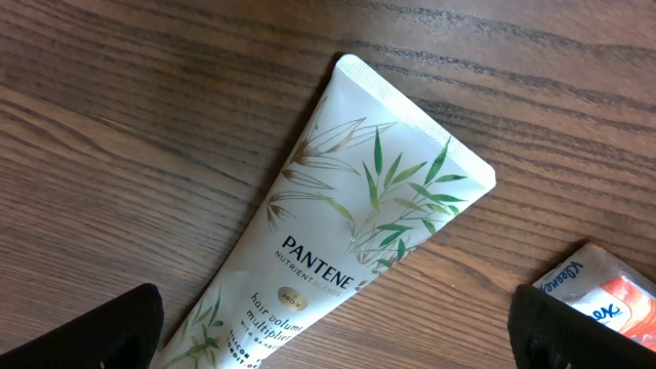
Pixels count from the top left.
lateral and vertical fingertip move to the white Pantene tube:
right: 2.1 centimetres, up: 2.0 centimetres
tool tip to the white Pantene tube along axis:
4.3 centimetres
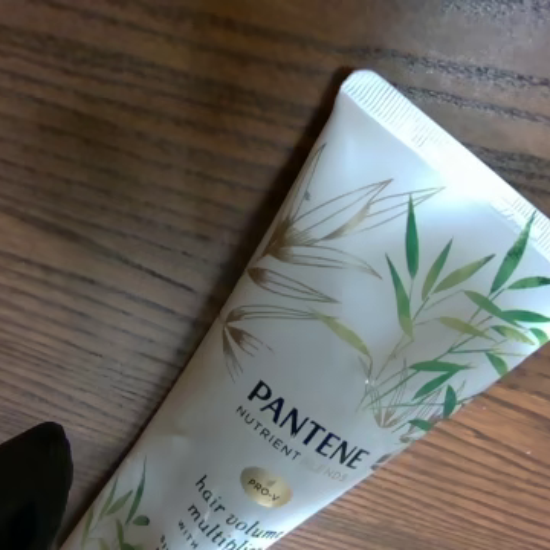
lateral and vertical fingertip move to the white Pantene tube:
right: 2.2 centimetres, up: 2.3 centimetres
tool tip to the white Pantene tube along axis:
2.7 centimetres
